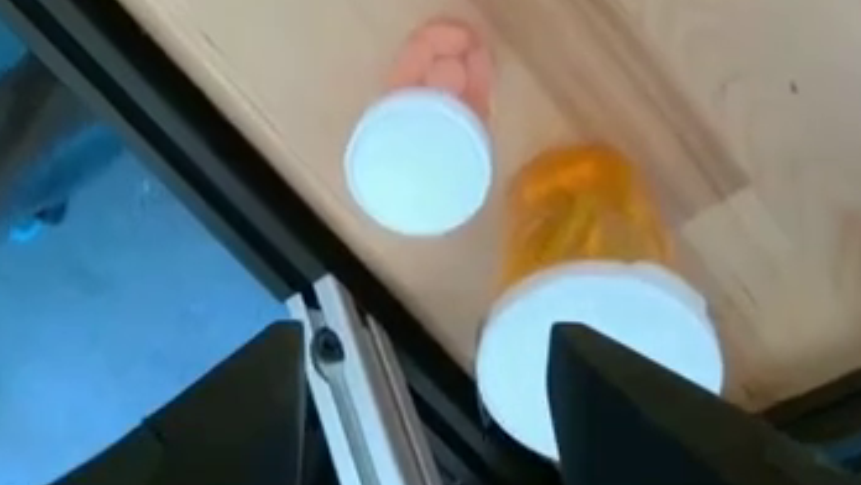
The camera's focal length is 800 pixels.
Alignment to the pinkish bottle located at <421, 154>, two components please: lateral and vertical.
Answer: Correction is 0.1 cm left and 1.5 cm up.
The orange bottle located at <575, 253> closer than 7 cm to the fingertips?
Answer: yes
